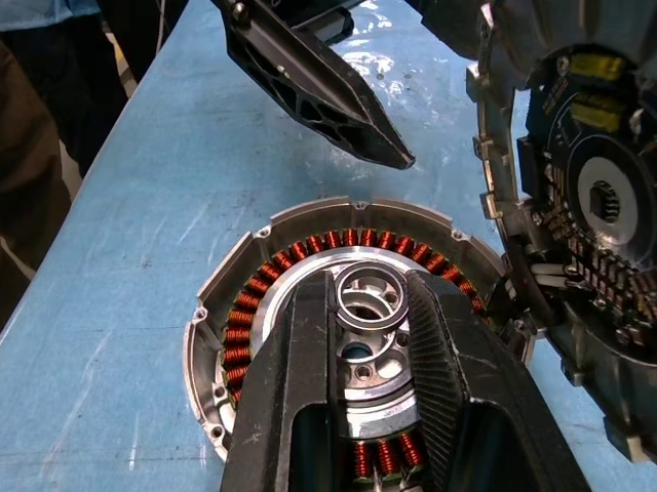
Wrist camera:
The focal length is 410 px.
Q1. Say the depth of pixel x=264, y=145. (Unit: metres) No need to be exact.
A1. 0.23 metres

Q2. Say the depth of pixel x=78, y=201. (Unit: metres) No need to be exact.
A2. 0.21 metres

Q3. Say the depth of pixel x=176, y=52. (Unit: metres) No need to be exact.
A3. 0.31 metres

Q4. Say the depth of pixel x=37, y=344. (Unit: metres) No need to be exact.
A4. 0.16 metres

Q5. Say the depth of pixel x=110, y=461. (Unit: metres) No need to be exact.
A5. 0.13 metres

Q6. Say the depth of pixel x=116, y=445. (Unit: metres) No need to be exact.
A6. 0.13 metres

